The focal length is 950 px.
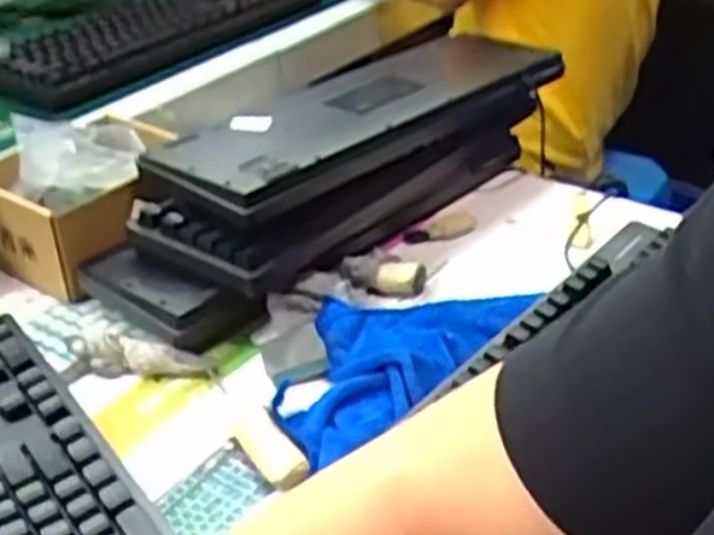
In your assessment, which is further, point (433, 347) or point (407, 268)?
point (407, 268)

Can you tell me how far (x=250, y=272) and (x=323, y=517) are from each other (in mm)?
374

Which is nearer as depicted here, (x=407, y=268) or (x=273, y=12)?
(x=407, y=268)

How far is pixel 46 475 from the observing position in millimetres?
570

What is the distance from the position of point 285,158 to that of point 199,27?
1.148 ft

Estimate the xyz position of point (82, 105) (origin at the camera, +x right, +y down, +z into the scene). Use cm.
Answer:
(-26.0, -15.4, 90.2)

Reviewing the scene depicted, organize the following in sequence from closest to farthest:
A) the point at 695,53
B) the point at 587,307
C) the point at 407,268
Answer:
the point at 587,307
the point at 407,268
the point at 695,53

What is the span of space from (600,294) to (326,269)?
46.0 centimetres

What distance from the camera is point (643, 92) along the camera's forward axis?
1347 mm

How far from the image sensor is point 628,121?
4.420 ft

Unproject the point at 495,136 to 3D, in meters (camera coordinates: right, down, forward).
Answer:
(0.133, -0.126, 0.907)

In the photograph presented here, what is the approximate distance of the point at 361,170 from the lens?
30.31 inches

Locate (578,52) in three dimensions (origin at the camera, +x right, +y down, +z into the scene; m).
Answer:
(0.272, -0.265, 1.158)

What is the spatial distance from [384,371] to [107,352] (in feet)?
0.667

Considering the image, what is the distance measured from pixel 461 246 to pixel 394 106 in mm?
135

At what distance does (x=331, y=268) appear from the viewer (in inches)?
29.91

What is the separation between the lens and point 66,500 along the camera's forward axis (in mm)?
552

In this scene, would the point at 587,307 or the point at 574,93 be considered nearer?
the point at 587,307

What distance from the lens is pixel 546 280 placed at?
0.871 meters

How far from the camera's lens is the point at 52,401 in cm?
62.2

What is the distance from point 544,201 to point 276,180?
0.297 metres

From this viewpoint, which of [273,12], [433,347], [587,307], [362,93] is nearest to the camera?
[587,307]

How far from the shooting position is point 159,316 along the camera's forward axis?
0.698m
